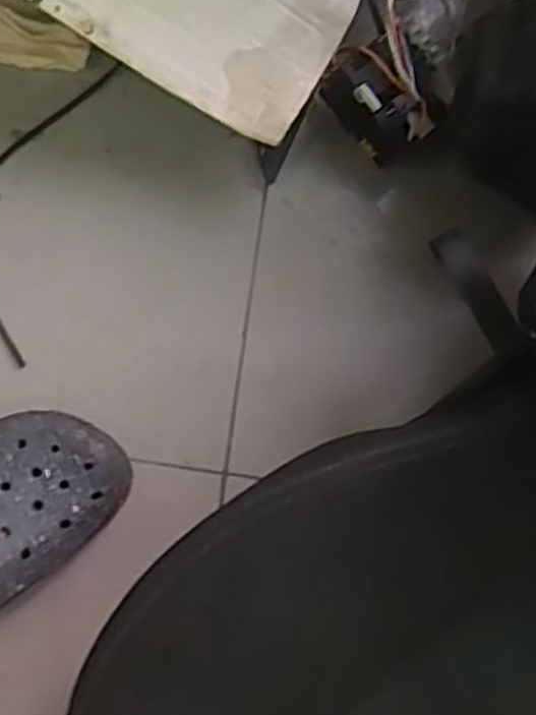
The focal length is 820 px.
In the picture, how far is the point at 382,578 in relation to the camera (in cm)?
49.1

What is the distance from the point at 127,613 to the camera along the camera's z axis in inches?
18.76

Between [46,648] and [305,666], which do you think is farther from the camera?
[46,648]

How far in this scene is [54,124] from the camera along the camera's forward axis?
2.319 feet

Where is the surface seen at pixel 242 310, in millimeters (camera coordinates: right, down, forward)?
(-22, -40, 685)

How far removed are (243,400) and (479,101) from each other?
295 millimetres

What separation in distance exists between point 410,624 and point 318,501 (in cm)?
8.5

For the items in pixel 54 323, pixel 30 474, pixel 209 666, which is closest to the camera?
pixel 209 666

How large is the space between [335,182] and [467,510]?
32.6cm

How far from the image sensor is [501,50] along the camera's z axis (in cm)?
60.0

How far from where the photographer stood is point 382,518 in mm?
499

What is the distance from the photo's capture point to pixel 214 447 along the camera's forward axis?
66.3 cm

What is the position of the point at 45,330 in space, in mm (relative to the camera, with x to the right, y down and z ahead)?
(-185, -23, 670)

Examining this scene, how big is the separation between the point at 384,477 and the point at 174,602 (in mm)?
144

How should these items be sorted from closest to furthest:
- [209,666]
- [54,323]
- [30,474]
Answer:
[209,666] < [30,474] < [54,323]

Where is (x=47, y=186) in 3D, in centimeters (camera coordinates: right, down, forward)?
(-19.4, -15.0, 70.0)

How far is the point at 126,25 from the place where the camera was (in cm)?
60.6

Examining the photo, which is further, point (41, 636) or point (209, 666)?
point (41, 636)

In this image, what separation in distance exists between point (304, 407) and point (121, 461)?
6.23 inches

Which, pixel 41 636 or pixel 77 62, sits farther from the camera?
pixel 77 62

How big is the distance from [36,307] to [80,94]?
200 mm

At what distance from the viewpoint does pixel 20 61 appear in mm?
709

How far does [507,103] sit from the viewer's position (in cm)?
59.5
